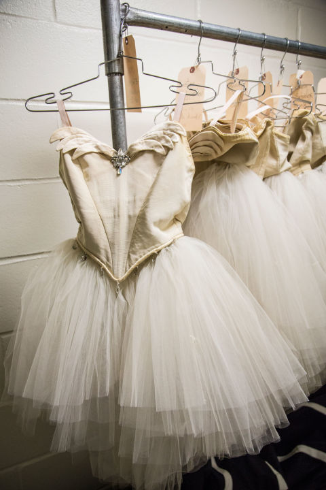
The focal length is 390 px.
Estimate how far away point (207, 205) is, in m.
0.89
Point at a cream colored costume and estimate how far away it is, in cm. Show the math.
Pixel: (145, 326)
Opposite edges: (90, 135), (180, 484)
Span in pixels = √((180 - 90)² + (484 - 135)²) = 360 px
Physical span ≈ 69.8 cm
Depth = focal length · physical span / span in pixels = 390 · 69.8 / 360 = 75.6 cm
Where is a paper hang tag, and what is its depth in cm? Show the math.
Pixel: (131, 75)
Opposite edges: (128, 35), (134, 111)
Span in pixels = √((134 - 128)² + (111 - 35)²) = 76 px
Physical span ≈ 16.2 cm
Depth = focal length · physical span / span in pixels = 390 · 16.2 / 76 = 83.1 cm
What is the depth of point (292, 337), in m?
0.81
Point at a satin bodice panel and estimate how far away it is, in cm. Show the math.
Pixel: (126, 195)
Opposite edges: (117, 280), (136, 141)
Span in pixels = √((136 - 117)² + (280 - 141)²) = 140 px
Physical span ≈ 28.9 cm
Depth = focal length · physical span / span in pixels = 390 · 28.9 / 140 = 80.5 cm
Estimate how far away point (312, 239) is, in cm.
92.3
